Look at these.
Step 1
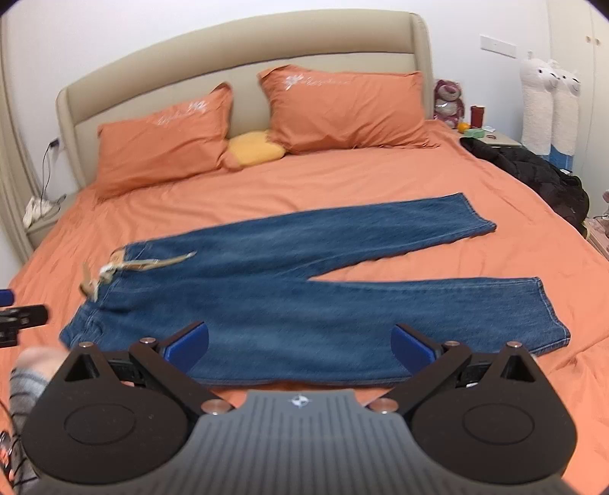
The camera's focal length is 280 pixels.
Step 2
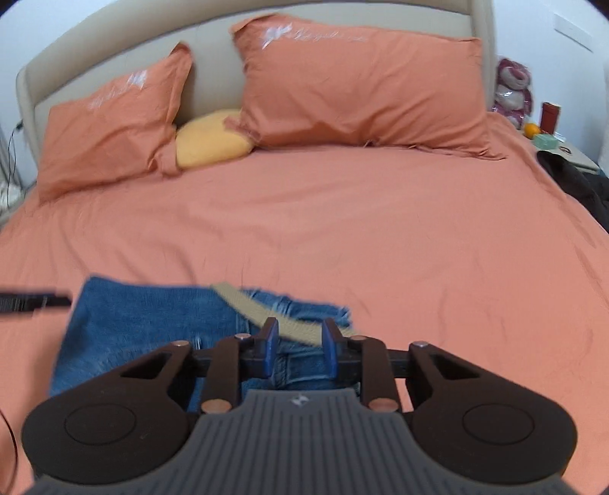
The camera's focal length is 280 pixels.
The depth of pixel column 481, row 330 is 277 millimeters.
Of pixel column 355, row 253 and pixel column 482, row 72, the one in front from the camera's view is pixel column 355, row 253.
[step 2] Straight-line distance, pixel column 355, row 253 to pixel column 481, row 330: 212 millimeters.
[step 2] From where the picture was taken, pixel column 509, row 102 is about 750 millimeters away.
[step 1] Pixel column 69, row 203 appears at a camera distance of 1122 millimeters.
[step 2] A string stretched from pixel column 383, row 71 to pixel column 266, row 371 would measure 656 millimeters.
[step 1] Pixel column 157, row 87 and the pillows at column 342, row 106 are 850 millimeters apart.
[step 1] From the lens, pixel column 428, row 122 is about 1174 millimeters away.
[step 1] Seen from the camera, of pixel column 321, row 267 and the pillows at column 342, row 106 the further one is the pillows at column 342, row 106.
